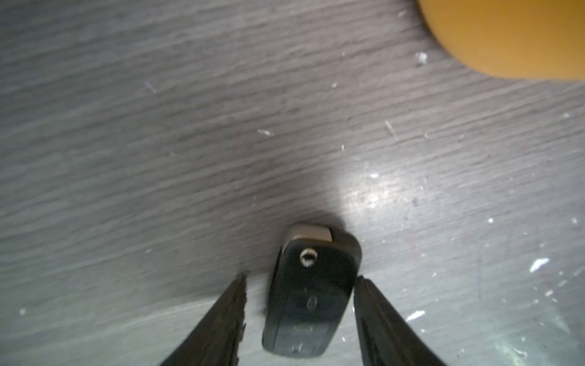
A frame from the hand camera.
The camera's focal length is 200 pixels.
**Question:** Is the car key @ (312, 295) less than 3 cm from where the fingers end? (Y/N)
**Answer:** Y.

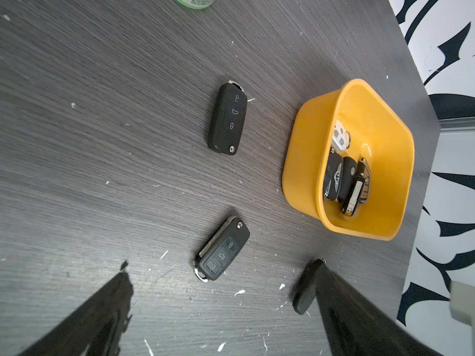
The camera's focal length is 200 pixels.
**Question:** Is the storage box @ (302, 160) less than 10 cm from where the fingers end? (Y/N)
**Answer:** N.

